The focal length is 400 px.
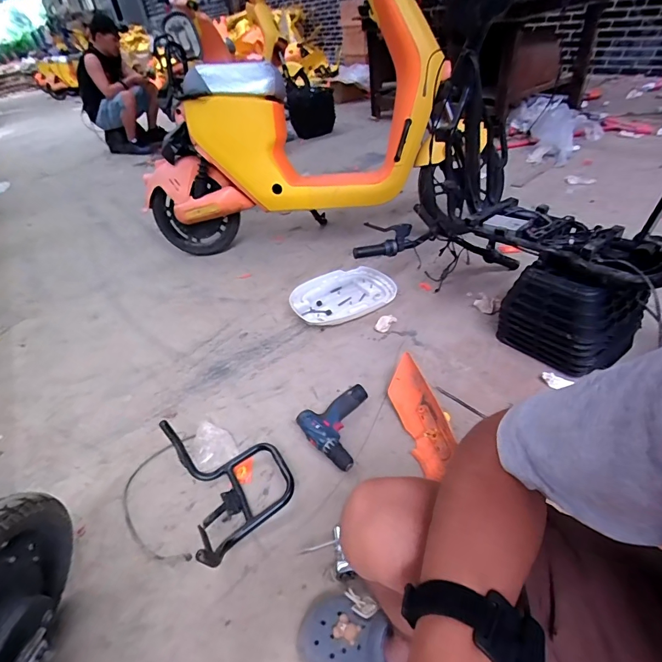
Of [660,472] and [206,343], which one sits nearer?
[660,472]

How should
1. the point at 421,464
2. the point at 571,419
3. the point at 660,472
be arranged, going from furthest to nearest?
the point at 421,464
the point at 571,419
the point at 660,472

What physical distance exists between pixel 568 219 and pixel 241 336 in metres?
1.02

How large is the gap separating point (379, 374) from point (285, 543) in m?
0.51

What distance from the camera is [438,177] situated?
172.8cm

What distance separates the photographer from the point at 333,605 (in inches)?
25.80

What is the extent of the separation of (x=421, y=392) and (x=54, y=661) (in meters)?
0.86

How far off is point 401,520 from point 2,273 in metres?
2.22

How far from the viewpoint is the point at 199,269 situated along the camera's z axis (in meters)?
1.65

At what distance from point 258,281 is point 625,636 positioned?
1.44 m

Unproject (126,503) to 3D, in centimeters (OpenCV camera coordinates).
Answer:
(-45.4, 38.4, 88.4)

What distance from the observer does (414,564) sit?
32.5 cm

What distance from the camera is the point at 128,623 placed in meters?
0.71

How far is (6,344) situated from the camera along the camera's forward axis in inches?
56.59

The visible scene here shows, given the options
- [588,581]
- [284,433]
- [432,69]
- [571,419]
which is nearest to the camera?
[571,419]

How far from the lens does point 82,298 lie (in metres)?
1.60

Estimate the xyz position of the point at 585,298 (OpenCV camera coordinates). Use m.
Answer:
(0.598, -0.075, 0.935)

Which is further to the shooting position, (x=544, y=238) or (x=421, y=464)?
(x=544, y=238)

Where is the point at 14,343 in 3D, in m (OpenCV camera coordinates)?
(-1.135, 0.046, 1.428)

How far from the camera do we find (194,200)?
1606 mm

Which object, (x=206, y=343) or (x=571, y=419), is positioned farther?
(x=206, y=343)

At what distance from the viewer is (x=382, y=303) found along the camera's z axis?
53.05 inches

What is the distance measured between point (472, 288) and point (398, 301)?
300 millimetres
